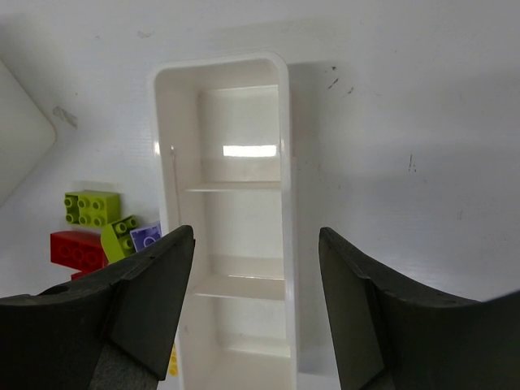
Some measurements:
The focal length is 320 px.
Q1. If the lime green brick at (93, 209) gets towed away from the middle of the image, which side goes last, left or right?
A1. Right

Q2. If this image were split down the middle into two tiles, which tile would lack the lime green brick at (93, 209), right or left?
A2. Right

